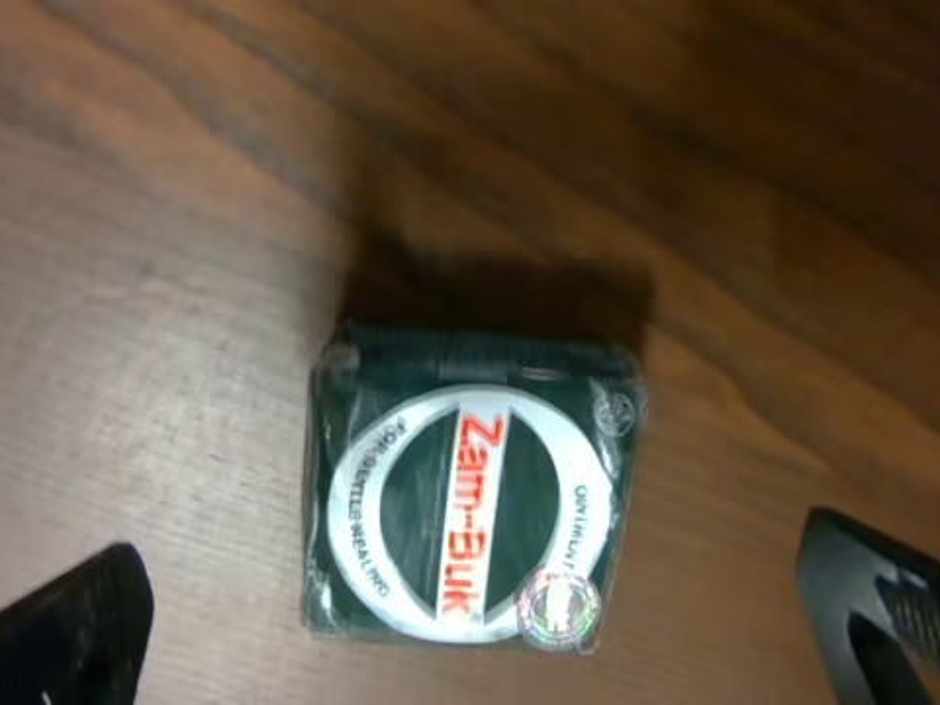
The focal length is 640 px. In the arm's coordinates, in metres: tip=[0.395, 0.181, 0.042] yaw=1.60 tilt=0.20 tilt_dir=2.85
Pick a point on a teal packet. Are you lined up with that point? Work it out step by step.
Teal packet: pixel (474, 427)
Where the gripper would land: (446, 505)
Offset right in the image: about 0.005 m
Offset up in the image: about 0.016 m
Image right, in the arm's axes = (cos(yaw), sin(yaw)) = (cos(1.60), sin(1.60)) = (-0.029, 1.000)
Image up, in the arm's axes = (-sin(yaw), cos(yaw)) = (-1.000, -0.029)
Move = offset right * image right + offset up * image up = 0.005 * (-0.029, 1.000) + 0.016 * (-1.000, -0.029) = (-0.016, 0.005) m
Target = tip + move = (0.395, 0.181) + (-0.016, 0.005) = (0.379, 0.186) m
Distance to move = sqrt((-0.016)^2 + 0.005^2) = 0.017 m
Lined up (within 0.02 m)? 0.017 < 0.02, so yes
